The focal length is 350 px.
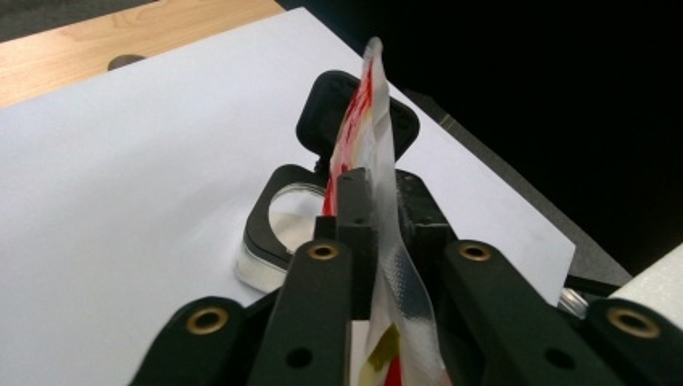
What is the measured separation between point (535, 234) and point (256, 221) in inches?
14.39

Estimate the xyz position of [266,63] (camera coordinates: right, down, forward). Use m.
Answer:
(-0.090, -0.156, 0.419)

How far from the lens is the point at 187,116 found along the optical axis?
0.344 metres

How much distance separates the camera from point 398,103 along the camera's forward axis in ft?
0.684

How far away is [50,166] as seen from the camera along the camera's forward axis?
0.904 ft

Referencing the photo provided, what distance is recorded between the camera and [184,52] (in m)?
0.383

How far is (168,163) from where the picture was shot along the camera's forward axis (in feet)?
1.027

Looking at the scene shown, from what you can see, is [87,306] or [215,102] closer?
[87,306]

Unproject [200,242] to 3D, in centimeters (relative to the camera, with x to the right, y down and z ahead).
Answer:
(-11.7, 4.1, 28.9)

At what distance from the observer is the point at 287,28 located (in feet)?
1.523

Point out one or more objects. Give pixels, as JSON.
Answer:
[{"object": "black-rimmed glass container", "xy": [282, 225]}]

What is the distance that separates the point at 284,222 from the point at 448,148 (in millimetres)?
249

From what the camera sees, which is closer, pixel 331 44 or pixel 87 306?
pixel 87 306

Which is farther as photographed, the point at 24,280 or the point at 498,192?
the point at 498,192

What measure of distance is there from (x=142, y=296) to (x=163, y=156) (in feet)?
0.410

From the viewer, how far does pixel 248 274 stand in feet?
0.866

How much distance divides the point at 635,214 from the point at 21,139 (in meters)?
1.387

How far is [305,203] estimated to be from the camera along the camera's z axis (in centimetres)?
34.4
